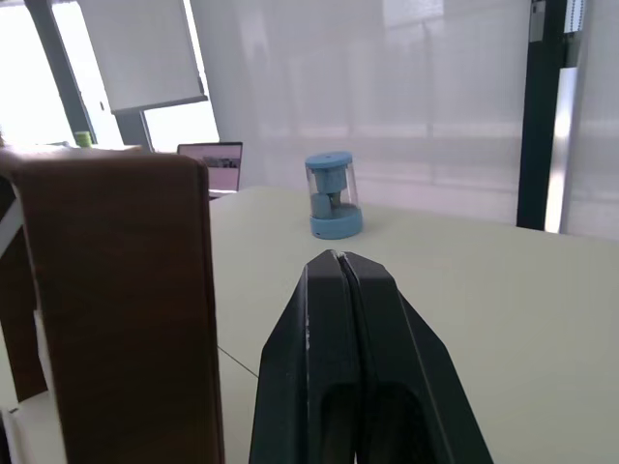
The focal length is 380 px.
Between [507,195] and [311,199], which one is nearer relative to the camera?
[311,199]

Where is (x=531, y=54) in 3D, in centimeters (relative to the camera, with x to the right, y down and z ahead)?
(35.4, -28.1, 58.1)

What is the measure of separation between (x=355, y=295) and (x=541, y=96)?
0.677 metres

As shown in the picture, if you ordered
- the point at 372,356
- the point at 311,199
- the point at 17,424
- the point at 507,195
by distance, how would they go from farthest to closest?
the point at 507,195 > the point at 311,199 > the point at 17,424 > the point at 372,356

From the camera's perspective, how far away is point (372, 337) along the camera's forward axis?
0.206 feet

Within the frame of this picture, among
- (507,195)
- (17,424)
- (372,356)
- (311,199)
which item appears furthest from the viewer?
(507,195)

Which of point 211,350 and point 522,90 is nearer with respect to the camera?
point 211,350

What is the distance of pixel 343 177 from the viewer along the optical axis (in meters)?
0.509

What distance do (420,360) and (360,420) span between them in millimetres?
14

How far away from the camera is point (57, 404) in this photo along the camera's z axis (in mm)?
78

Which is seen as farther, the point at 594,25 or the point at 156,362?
the point at 594,25

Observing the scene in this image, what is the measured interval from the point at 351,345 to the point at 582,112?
677 millimetres

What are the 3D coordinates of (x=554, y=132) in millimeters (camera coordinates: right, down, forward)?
(404, -163, 602)

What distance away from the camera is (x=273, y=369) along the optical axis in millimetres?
66

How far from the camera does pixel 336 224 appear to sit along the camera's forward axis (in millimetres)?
506

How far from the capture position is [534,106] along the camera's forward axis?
60.4 cm

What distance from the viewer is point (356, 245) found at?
49.0 cm

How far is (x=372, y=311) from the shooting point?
0.067m

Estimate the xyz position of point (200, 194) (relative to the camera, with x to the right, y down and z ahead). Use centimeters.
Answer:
(-2.1, -0.8, 7.5)

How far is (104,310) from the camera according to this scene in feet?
0.247

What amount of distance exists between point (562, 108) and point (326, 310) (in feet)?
2.238

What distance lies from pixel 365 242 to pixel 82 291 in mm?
439
